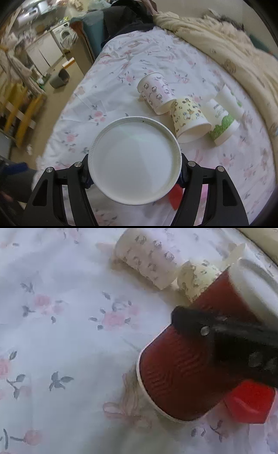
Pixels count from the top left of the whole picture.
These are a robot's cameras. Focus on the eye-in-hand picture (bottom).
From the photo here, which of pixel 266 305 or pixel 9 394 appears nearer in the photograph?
pixel 266 305

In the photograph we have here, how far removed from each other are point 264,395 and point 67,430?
186 mm

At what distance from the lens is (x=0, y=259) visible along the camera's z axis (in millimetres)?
242

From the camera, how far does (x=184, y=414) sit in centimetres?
22.0

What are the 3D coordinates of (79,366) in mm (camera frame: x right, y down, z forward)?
(-52, 23, 229)

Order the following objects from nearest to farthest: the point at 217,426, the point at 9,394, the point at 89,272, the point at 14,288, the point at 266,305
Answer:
the point at 266,305 → the point at 9,394 → the point at 14,288 → the point at 217,426 → the point at 89,272

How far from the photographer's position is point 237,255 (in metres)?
0.374

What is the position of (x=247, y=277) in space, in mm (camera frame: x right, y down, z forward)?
(70, -42, 155)

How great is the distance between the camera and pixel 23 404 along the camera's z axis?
0.185m

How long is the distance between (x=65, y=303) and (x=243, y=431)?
233 mm

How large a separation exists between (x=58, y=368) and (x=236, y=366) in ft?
0.499

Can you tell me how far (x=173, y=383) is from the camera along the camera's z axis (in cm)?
20.4

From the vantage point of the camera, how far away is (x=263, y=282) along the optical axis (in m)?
0.161

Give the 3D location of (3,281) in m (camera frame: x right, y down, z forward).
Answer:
(-0.126, -0.064, 0.230)

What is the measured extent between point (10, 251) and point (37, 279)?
4.4cm

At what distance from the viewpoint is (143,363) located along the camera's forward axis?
0.231 meters

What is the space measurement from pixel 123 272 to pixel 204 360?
0.598ft

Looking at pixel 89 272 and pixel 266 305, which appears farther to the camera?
pixel 89 272

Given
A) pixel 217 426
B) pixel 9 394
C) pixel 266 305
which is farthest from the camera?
pixel 217 426

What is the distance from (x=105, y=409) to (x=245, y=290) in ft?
0.475

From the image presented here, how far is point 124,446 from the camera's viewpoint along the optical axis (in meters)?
0.207

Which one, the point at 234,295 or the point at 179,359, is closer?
the point at 234,295

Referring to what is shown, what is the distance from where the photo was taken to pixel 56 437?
7.21 inches
